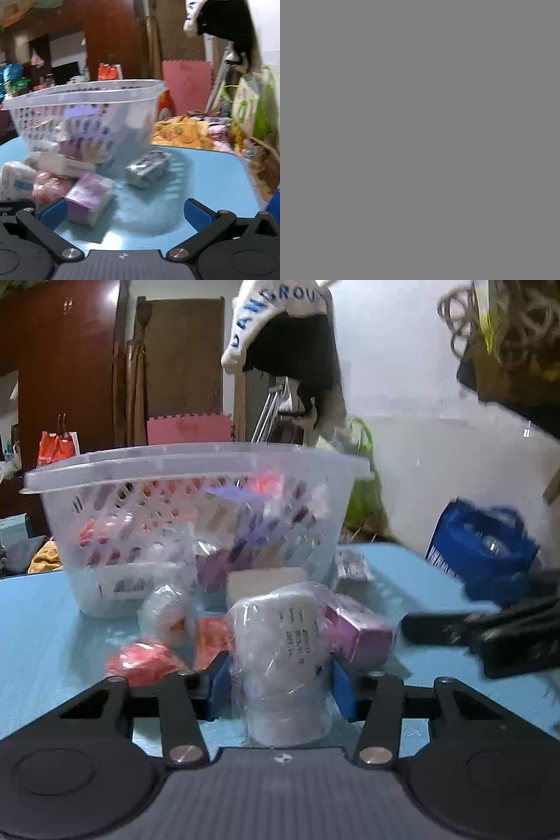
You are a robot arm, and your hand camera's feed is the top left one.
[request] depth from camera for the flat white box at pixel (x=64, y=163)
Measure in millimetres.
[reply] 207 millimetres
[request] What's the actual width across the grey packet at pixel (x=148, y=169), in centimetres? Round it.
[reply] 4 centimetres
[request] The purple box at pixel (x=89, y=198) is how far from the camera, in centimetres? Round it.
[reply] 19 centimetres
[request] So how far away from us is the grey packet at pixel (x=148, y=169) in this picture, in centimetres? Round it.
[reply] 24 centimetres
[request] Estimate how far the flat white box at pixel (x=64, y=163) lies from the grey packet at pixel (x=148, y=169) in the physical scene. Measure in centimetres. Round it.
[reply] 11 centimetres
